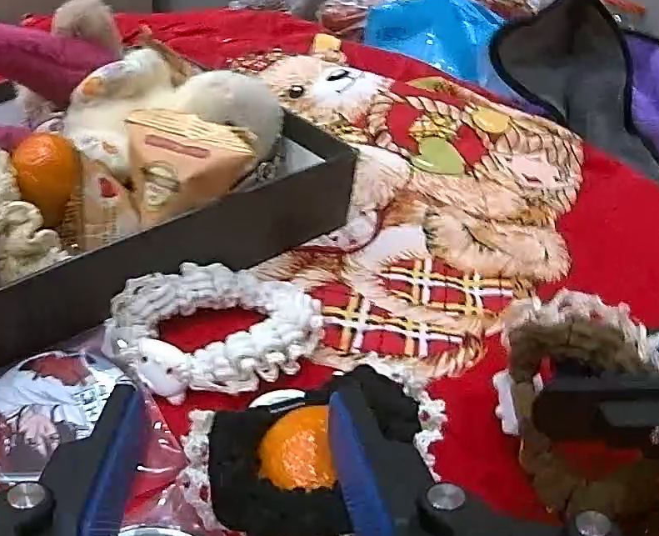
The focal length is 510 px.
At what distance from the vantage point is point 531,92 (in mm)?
366

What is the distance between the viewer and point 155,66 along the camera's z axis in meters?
0.228

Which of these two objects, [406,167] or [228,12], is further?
[228,12]

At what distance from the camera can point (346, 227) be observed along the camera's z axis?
0.246 meters

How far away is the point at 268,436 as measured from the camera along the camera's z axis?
11.9 centimetres

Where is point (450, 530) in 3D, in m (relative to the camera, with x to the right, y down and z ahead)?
(0.020, 0.040, 0.071)

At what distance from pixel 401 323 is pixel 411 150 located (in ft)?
0.498

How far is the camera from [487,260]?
0.760 feet

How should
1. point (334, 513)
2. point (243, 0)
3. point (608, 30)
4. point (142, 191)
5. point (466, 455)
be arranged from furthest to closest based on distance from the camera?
point (243, 0), point (608, 30), point (142, 191), point (466, 455), point (334, 513)

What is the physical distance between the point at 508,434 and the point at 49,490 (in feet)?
0.477

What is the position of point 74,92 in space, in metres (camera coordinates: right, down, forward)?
(-0.117, -0.084, 0.209)

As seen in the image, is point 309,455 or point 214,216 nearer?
point 309,455

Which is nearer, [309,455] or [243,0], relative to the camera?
[309,455]

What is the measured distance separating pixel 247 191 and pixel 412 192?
0.102m

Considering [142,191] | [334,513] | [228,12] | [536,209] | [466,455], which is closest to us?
[334,513]

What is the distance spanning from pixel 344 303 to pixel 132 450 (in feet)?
0.389

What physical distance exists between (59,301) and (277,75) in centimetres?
25.9

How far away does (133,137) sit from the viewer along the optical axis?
7.27 inches

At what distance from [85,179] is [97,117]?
0.053 m

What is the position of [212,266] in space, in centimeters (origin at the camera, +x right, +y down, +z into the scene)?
(-4.5, -0.1, 19.3)

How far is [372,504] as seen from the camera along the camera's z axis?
82mm

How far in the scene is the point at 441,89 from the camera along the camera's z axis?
362 mm

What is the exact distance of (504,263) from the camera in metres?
0.233
